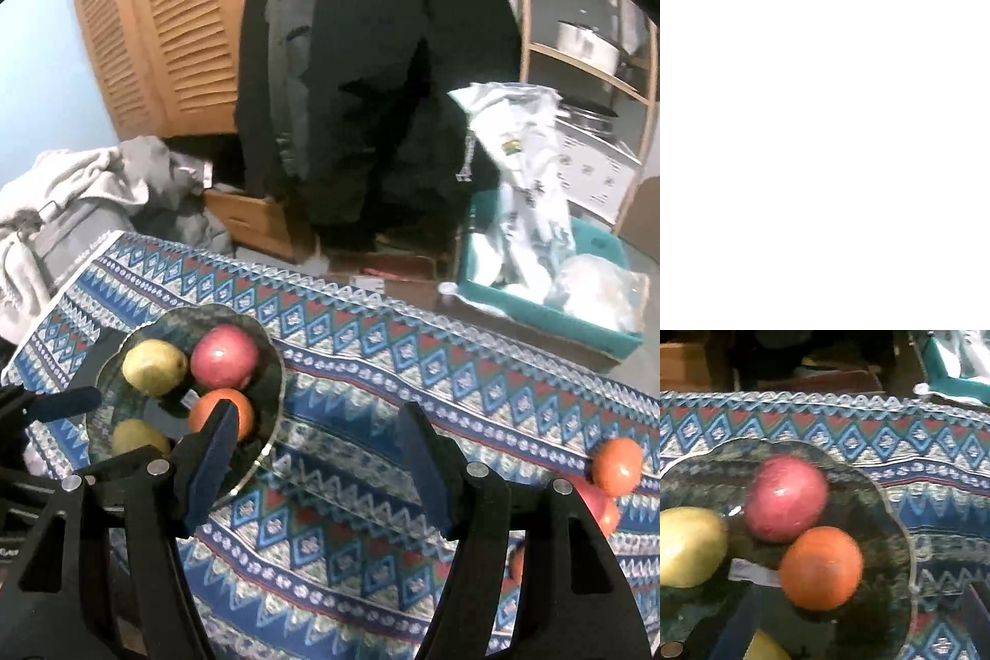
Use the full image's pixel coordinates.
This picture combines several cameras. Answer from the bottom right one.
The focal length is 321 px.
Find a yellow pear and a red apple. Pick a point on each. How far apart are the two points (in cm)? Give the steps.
Yellow pear: at (680, 547), depth ≈ 20.5 cm
Red apple: at (787, 504), depth ≈ 22.7 cm
Difference in the image plane ≈ 8.4 cm
Depth difference = 22.7 − 20.5 = 2.2 cm
Distance = √(difference in the image plane² + depth difference²) = √(8.4² + 2.2²) = 8.7 cm
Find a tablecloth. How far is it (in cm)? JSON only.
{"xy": [967, 513], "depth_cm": 29.8}
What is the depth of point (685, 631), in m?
0.225
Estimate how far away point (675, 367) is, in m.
0.640
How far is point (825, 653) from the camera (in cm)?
22.6
